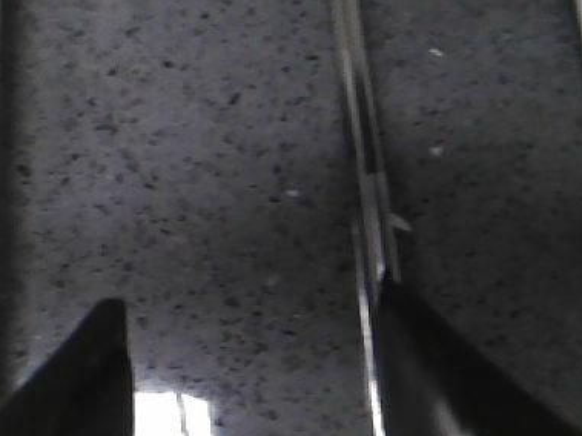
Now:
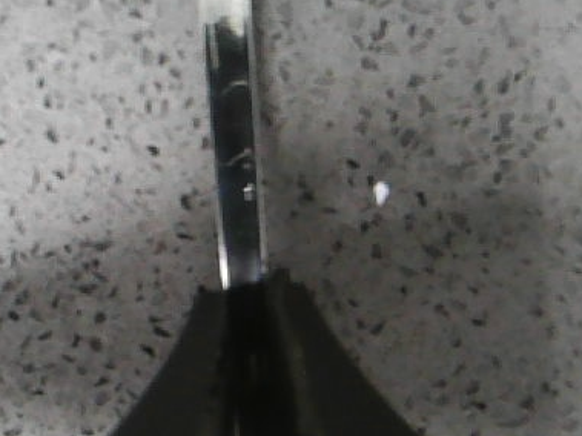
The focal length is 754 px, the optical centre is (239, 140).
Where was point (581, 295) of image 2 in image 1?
out of view
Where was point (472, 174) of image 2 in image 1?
out of view
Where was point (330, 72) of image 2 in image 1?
out of view
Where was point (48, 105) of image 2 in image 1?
[502, 61]
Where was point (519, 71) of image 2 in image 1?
out of view
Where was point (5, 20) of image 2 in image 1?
[479, 14]
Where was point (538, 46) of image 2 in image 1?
out of view
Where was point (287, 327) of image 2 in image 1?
on the gripper
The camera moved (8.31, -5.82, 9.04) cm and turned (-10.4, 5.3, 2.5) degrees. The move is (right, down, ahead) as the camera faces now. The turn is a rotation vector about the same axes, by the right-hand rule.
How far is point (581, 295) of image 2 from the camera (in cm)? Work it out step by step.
Same point in image 1: out of view, so can't triangulate
Depth by eye ~ 13.1 cm
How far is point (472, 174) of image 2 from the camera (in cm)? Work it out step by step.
Same point in image 1: out of view, so can't triangulate
Depth by eye ~ 12.8 cm
